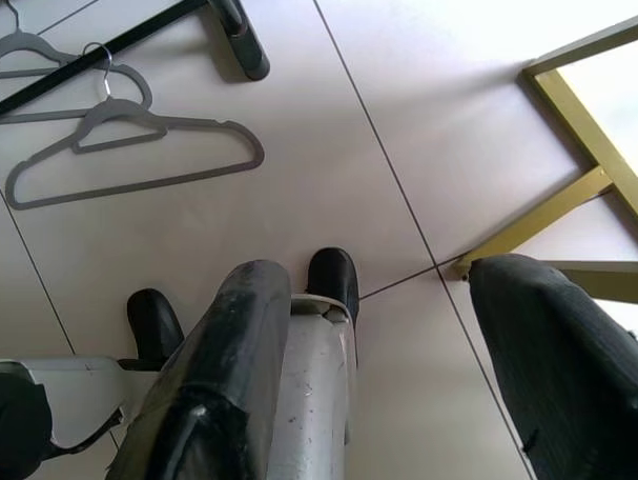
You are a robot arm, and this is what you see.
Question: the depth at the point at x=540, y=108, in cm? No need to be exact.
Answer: 56

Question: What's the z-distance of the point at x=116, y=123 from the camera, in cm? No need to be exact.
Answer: 58

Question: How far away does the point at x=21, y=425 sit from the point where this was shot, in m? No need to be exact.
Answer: 0.31

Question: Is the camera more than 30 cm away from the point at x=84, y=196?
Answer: Yes.

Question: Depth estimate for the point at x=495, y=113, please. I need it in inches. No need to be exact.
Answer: 22

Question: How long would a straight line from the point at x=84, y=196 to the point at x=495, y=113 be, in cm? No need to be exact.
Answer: 59

